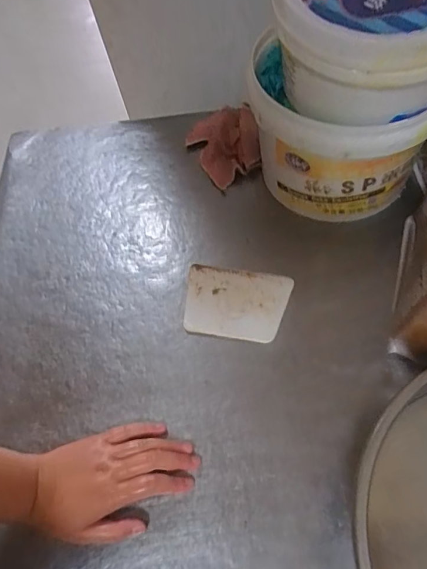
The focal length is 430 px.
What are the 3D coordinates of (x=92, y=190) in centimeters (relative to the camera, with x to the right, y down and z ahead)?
(-17.1, -13.3, 64.4)

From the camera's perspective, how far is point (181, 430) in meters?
0.452

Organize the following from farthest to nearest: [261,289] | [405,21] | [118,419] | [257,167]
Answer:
[257,167] → [261,289] → [118,419] → [405,21]

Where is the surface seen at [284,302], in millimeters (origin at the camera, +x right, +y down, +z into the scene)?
(87, 22, 513)

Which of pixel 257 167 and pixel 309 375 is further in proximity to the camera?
pixel 257 167

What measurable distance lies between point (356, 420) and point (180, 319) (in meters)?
0.233

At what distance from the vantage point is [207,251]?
573 millimetres

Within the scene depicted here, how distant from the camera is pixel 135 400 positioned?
47.2 cm

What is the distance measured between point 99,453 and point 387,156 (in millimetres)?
432

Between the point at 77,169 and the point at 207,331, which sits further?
the point at 77,169

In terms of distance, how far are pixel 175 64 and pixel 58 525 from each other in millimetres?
879

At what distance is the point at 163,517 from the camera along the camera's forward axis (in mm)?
409

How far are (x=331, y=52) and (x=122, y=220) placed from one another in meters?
0.347

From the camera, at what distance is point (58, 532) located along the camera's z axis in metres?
0.386

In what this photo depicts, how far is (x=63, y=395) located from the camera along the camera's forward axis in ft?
1.597

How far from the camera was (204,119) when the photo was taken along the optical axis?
665 millimetres

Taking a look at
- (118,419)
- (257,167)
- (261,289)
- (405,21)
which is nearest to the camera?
(405,21)

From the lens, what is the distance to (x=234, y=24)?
0.832 meters

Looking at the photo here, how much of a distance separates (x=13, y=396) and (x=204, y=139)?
0.435 metres

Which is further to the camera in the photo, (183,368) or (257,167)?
(257,167)

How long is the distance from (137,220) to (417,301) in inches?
15.19

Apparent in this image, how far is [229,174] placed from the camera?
61.9cm

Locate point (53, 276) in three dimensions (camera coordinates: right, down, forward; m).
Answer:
(-0.206, -0.009, 0.577)
